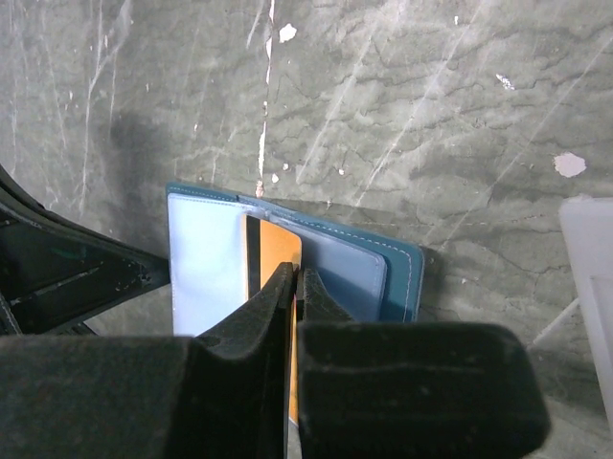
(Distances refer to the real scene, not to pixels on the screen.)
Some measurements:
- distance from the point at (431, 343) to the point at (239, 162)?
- Straight line: 6.4 inches.
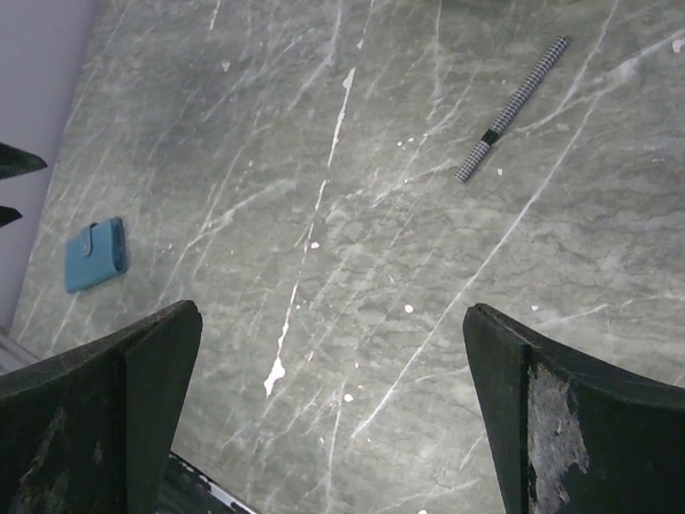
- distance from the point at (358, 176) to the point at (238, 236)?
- Straight line: 5.9 inches.
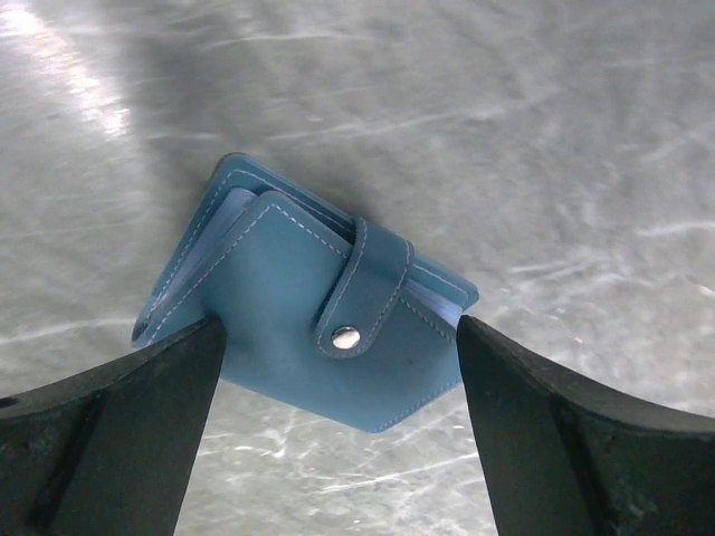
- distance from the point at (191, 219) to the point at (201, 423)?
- Straight line: 2.4 inches.
